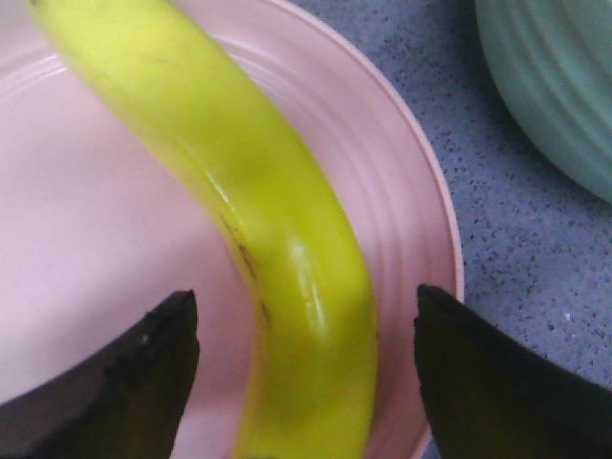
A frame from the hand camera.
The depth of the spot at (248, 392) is 15.0 cm.
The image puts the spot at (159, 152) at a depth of 13.2 cm.
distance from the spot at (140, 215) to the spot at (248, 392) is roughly 6.9 cm
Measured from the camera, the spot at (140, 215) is 16.2 cm away.
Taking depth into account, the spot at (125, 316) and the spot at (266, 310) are 5.6 cm apart.
